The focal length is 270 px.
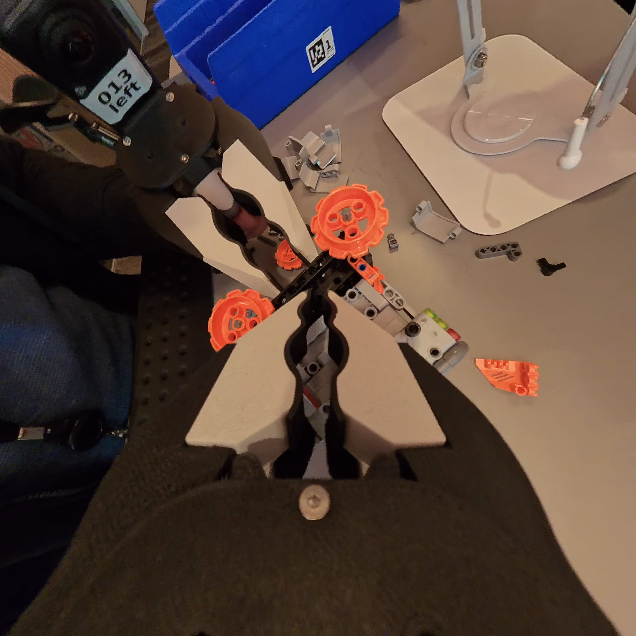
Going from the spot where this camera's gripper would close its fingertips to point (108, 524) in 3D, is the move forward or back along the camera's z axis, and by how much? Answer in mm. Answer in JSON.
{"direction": "back", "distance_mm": 103}

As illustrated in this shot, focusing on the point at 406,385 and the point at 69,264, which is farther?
the point at 69,264

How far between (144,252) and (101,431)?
0.696 ft

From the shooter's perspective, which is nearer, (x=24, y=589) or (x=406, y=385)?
(x=406, y=385)

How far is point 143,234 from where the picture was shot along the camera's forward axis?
0.991 feet

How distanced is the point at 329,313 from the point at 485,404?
0.17m

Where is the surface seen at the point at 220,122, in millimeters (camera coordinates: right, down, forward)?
(-64, -128, 175)

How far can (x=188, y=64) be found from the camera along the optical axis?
0.40 m

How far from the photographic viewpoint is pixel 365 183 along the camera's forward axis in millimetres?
306

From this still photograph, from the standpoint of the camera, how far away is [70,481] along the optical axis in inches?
8.54

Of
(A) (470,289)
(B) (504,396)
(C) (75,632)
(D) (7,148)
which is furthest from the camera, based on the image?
(D) (7,148)

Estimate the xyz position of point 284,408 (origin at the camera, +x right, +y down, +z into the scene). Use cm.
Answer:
(-0.9, 2.4, 7.1)

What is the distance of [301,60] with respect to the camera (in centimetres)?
34.5

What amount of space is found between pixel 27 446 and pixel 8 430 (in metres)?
0.02

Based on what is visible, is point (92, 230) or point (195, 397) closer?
point (195, 397)

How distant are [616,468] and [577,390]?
5.1 cm

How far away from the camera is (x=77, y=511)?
219mm

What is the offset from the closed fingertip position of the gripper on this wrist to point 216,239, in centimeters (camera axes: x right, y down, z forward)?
(-6.6, -3.6, 2.0)

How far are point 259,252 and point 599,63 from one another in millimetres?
393

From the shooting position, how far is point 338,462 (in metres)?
0.22

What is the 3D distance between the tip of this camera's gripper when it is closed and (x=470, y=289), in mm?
160

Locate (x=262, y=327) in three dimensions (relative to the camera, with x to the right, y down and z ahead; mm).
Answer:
(-21, 3, 102)

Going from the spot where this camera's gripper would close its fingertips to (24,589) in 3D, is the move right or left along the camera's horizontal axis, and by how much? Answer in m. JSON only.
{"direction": "left", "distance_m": 0.212}

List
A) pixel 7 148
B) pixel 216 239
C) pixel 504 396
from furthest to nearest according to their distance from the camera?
pixel 7 148 > pixel 504 396 > pixel 216 239

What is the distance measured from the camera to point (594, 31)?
0.902 feet

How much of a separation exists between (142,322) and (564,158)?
46.1cm

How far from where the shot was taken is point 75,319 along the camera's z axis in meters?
0.24
